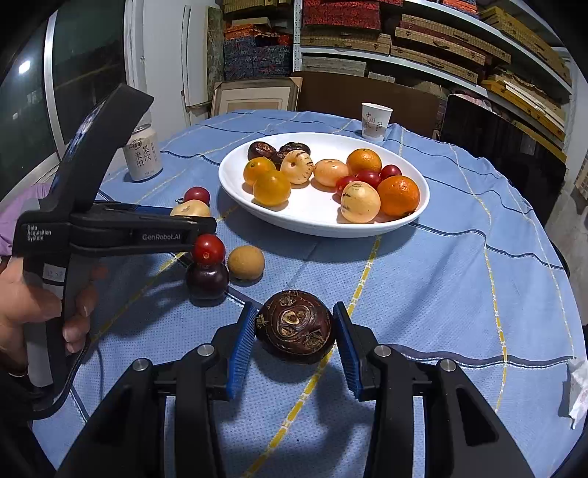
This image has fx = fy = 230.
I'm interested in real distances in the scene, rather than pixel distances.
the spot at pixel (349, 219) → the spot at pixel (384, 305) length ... 0.087 metres
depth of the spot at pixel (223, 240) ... 0.211 metres
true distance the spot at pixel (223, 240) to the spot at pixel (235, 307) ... 0.077 metres
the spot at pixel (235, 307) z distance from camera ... 0.160 metres
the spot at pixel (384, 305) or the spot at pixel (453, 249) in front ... The spot at pixel (384, 305)
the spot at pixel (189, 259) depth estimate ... 0.192 metres
